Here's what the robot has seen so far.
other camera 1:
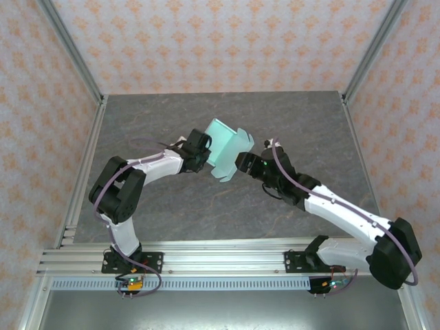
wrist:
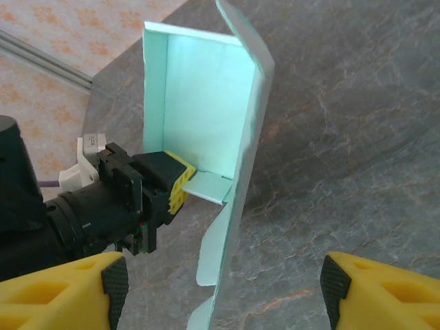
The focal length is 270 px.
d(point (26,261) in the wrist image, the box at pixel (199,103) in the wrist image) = 19.2cm
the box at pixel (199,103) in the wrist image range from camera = 27.5cm
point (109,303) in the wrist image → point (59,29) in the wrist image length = 73.4cm
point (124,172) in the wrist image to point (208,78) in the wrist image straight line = 11.8cm
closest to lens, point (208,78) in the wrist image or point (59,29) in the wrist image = Point (208,78) in the wrist image
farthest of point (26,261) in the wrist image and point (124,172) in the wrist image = Point (124,172) in the wrist image
